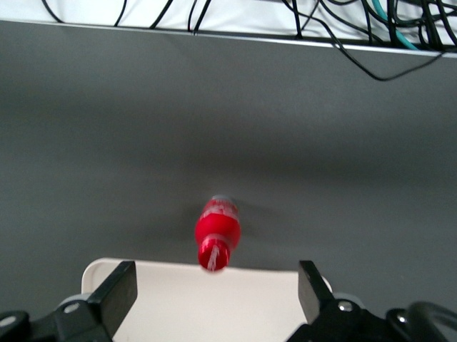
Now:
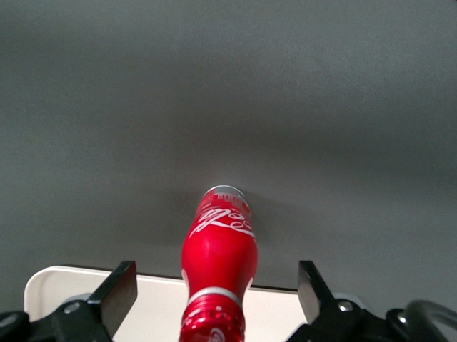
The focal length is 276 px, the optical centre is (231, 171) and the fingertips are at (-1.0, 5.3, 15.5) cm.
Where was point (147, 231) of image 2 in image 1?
[167, 230]
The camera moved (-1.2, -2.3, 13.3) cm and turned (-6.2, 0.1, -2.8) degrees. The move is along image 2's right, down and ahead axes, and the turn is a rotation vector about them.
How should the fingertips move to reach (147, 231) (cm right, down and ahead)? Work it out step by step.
Match in image 1: (167, 230)
Lens distortion: small
Without the rotation = (167, 230) rotated by (6.2, -0.1, 2.8) degrees = (166, 196)
Disparity in y = 196 - 231 = -35 px
Pixels from centre = 196 - 171 = 25 px
Depth = (focal length * move down - pixels from centre * move ahead) / disparity = (276 * (-2.3) - 25 * 13.3) / (-35) = (-634.8 - 332.5) / (-35) = -967.3 / (-35) = 27.6 cm
Right of the camera = (x - centre x) * depth / focal length = (147 - 231) * 27.6 / 276 = -8.4 cm
Down from the camera = (y - centre y) * depth / focal length = (231 - 171) * 27.6 / 276 = 6.0 cm
From the fingertips = (right, down, depth) - fingertips = (-8.4, 6.0, 27.6) - (-1.0, 5.3, 15.5) = (-7.4, 0.7, 12.1) cm
Between the fingers? no
